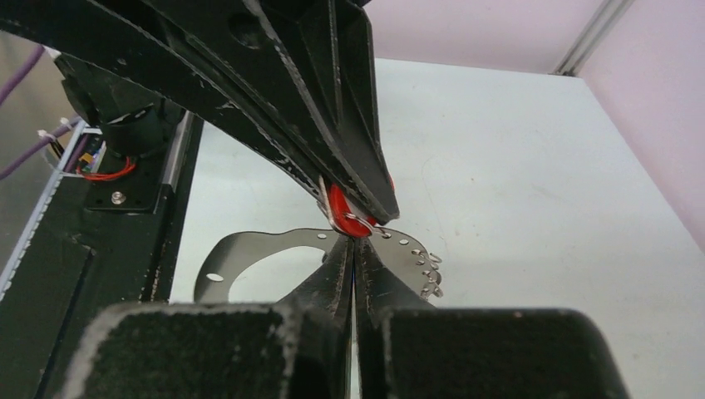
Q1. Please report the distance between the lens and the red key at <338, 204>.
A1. Approximately 119mm.

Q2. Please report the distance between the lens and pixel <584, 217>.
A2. Approximately 514mm.

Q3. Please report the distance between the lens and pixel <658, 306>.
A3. Approximately 448mm.

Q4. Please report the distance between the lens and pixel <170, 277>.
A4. Approximately 373mm.

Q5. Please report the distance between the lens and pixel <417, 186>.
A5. Approximately 492mm.

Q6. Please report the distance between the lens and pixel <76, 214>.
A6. Approximately 385mm.

